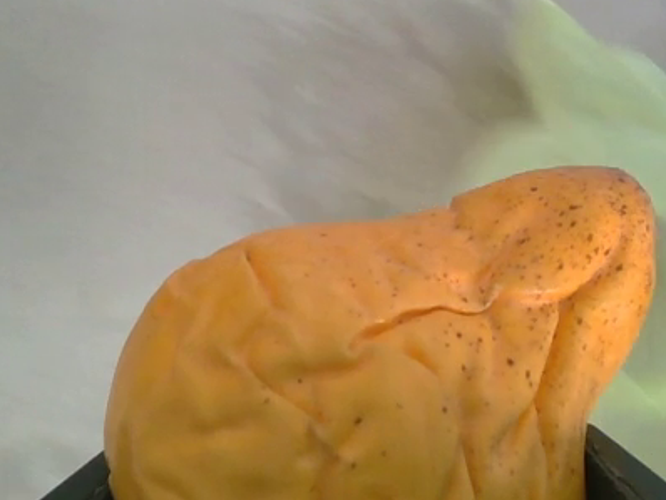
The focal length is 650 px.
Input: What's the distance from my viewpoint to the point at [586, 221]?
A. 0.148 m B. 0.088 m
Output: B
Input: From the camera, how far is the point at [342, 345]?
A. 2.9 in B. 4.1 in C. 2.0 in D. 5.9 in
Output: A
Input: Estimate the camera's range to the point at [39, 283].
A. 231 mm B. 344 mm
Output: A
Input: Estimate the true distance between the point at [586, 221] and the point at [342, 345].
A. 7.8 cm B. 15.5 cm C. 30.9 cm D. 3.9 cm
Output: D
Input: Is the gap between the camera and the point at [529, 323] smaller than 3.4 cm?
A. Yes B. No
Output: B
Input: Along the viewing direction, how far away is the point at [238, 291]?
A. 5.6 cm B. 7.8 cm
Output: B
